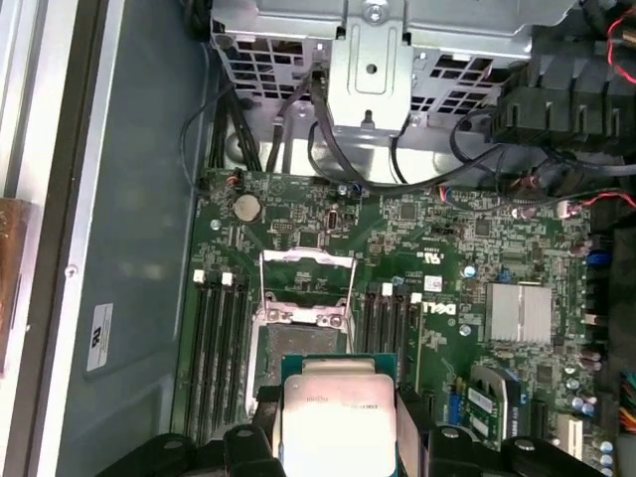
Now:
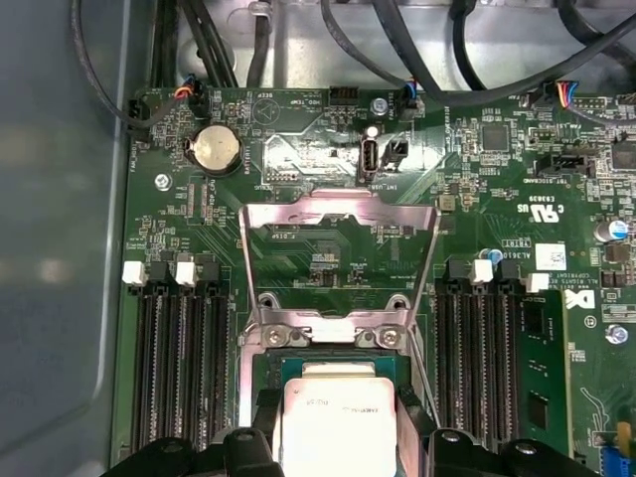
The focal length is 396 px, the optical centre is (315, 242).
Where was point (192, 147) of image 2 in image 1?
[233, 207]
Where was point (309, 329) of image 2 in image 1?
[291, 314]
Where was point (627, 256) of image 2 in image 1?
[476, 286]
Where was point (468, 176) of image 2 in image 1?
[390, 233]
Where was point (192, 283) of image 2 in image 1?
[230, 284]
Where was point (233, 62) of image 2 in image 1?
[259, 149]
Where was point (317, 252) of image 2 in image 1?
[299, 271]
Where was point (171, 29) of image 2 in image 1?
[223, 127]
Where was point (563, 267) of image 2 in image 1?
[440, 290]
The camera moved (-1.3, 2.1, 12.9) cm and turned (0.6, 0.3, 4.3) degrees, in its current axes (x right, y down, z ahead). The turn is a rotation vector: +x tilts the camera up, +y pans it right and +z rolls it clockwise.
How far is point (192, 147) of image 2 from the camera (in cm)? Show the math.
Same point in image 1: (233, 207)
Lens distortion: small
Corrected for the turn = (233, 207) rotated by (-0.6, -0.3, -4.3) degrees = (229, 217)
Shift in y = 217 - 147 = 70 px
Pixels from centre = 217 - 242 = -25 px
Depth = (focal length * move down - pixels from centre * move ahead) / shift = (396 * 2.1 - (-25) * 12.9) / 70 = (831.6 - (-322.5)) / 70 = 1154.1 / 70 = 16.5 cm
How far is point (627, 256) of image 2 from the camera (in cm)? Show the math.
Same point in image 1: (476, 286)
Lens distortion: small
Corrected for the turn = (476, 286) rotated by (-0.6, -0.3, -4.3) degrees = (477, 278)
Shift in x = 477 - 627 = -150 px
Pixels from centre = 477 - 315 = 162 px
Depth = (focal length * move right - pixels from centre * move ahead) / shift = (396 * (-1.3) - 162 * 12.9) / (-150) = (-514.8 - 2089.8) / (-150) = -2604.6 / (-150) = 17.4 cm
